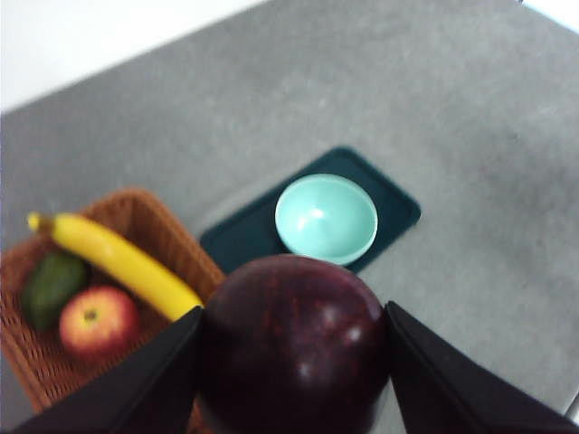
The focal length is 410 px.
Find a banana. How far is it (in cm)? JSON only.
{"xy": [117, 258], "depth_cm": 43.0}
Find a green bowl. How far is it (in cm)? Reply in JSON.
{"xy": [327, 218], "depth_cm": 53.8}
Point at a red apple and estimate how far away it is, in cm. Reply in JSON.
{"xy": [98, 320], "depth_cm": 38.1}
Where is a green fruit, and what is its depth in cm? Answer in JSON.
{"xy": [52, 284], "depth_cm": 41.1}
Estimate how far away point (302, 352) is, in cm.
9.5
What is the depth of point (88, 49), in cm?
63.3
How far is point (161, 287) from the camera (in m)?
0.428
